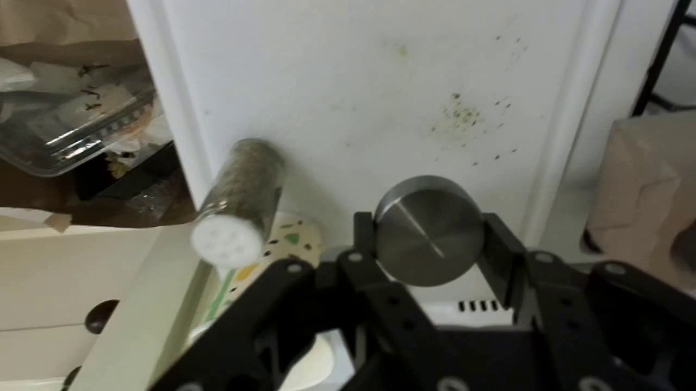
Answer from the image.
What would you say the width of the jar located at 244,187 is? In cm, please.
4.1 centimeters

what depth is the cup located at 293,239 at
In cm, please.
29.6 centimeters

